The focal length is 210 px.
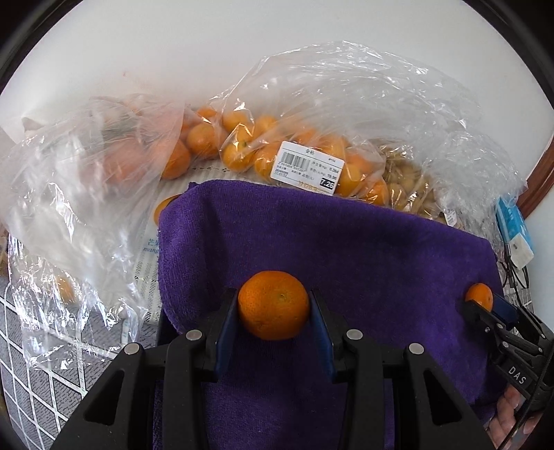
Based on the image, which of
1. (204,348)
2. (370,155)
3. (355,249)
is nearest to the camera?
(204,348)

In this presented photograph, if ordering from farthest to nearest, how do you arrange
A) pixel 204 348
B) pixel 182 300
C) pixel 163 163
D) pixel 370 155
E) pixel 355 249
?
pixel 370 155, pixel 355 249, pixel 163 163, pixel 182 300, pixel 204 348

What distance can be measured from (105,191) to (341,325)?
0.164m

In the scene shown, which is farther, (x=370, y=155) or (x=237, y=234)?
(x=370, y=155)

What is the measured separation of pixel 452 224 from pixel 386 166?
3.99 inches

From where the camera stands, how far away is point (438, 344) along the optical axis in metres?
0.126

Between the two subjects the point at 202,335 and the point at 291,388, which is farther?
the point at 291,388

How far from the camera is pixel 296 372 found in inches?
4.33

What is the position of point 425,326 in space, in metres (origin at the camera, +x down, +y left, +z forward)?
(0.073, -0.127, 0.135)

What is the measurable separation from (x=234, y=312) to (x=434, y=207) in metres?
0.211

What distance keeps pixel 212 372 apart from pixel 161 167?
0.435 feet

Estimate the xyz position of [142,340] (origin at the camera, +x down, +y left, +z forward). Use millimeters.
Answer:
(63, 82, 104)

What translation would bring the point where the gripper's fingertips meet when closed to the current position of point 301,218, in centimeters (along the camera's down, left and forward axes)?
(-5.0, -1.9, 1.5)

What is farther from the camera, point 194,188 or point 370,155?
point 370,155

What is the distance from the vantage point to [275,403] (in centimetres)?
9.8

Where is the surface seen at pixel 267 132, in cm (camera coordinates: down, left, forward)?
(-9.8, 0.5, 17.6)

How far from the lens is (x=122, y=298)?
0.104 metres

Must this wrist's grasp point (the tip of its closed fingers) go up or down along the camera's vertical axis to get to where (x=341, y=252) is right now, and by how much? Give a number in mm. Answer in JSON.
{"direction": "up", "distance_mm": 25}

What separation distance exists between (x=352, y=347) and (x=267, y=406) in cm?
7.1

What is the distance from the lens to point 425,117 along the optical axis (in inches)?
6.89

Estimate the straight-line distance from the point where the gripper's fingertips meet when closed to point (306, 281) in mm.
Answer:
26

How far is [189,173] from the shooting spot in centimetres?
18.7

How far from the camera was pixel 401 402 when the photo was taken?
0.049 meters

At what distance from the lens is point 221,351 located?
0.235ft

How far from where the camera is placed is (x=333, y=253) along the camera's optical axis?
15.4cm

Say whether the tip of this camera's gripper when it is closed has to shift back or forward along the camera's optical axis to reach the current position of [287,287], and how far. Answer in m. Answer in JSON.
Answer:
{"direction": "back", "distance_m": 0.023}

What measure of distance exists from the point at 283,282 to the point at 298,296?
0.011m
